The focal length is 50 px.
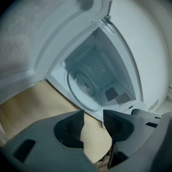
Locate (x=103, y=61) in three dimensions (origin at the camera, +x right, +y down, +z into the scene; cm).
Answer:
(11.9, -17.5, 31.8)

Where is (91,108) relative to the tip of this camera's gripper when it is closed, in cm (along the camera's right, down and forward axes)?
(-0.5, 4.2, 9.8)

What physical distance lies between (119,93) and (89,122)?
8.70 inches

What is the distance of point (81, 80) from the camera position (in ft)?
0.97

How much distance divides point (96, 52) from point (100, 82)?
0.23m

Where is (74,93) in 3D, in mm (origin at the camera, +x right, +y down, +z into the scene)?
(-42, 28, 181)

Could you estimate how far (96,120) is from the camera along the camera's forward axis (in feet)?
0.83

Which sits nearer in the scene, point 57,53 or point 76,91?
point 57,53

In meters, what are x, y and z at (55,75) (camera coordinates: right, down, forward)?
(-0.098, -0.034, 0.151)

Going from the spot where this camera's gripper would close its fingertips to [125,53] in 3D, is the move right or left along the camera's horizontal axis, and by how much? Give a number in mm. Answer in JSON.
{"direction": "right", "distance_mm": 67}

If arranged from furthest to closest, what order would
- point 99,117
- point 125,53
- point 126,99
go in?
point 99,117
point 126,99
point 125,53

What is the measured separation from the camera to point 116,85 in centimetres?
30.5

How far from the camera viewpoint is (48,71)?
128 millimetres

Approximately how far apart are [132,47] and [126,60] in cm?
3.8

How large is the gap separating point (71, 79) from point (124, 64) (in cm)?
20.3

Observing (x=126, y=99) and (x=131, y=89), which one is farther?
(x=126, y=99)

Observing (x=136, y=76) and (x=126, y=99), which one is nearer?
(x=136, y=76)

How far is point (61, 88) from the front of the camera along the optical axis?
0.16 m

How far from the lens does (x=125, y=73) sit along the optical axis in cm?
12.6

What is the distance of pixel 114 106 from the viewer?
21.2 centimetres

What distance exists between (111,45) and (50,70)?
17.4 centimetres

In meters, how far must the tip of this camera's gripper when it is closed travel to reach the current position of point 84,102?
0.10

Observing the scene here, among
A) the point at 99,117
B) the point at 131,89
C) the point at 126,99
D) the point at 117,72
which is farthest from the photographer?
the point at 117,72

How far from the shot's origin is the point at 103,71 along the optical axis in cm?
35.5

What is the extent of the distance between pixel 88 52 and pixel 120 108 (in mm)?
374

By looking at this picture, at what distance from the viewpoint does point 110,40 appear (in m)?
0.08

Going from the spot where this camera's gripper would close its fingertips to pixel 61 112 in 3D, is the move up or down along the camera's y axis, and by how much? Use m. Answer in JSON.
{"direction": "down", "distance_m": 0.034}
